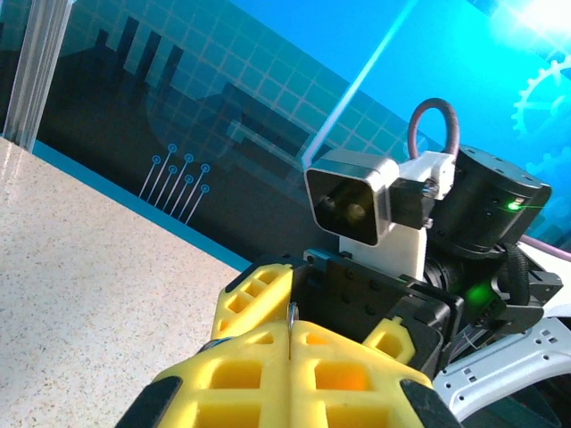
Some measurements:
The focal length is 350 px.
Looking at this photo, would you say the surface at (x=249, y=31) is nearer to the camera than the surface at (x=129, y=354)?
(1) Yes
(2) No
2
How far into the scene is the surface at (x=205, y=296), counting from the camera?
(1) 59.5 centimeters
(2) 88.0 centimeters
1
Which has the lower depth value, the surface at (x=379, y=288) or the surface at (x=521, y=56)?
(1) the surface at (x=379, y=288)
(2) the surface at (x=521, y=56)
1
